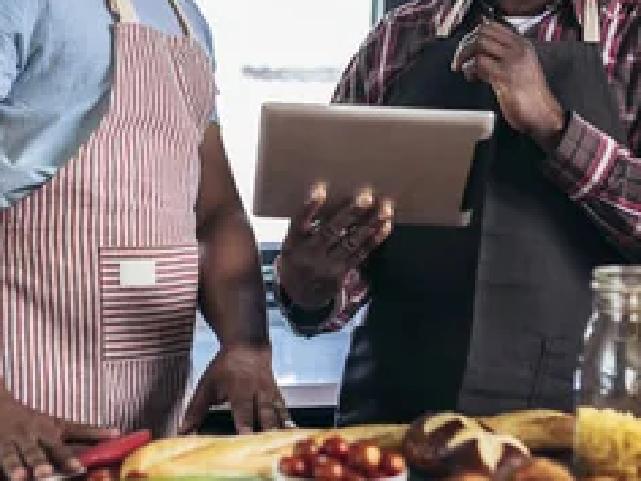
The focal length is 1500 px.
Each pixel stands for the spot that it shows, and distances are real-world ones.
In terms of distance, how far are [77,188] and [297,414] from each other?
3.45 feet

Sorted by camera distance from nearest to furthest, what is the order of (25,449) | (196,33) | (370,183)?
1. (25,449)
2. (370,183)
3. (196,33)

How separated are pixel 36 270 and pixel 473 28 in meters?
0.77

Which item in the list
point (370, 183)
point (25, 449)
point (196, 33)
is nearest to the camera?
point (25, 449)

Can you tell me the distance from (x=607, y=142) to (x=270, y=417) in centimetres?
57

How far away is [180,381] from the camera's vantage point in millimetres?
1834

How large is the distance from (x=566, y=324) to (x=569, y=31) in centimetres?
42

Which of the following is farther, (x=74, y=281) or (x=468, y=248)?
(x=468, y=248)

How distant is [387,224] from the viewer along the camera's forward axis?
1720 millimetres

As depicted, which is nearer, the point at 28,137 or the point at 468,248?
the point at 28,137

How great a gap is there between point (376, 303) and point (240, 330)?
0.33m

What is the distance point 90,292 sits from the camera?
174 centimetres

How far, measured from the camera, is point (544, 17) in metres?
2.12

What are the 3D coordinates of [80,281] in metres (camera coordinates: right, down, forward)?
(-0.28, 0.05, 1.73)

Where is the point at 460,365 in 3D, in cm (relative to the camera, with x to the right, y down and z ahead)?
(19, 17, 204)

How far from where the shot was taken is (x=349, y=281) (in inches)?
80.7

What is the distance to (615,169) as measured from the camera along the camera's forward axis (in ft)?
6.17

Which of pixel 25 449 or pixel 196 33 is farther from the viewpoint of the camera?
pixel 196 33

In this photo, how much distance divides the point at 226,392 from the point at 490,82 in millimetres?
535

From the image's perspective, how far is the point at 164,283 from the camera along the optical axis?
5.89 feet

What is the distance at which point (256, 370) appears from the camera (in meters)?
1.74

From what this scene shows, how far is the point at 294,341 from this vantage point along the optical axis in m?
3.06

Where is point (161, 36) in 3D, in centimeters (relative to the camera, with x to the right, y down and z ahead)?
(-20, -25, 184)
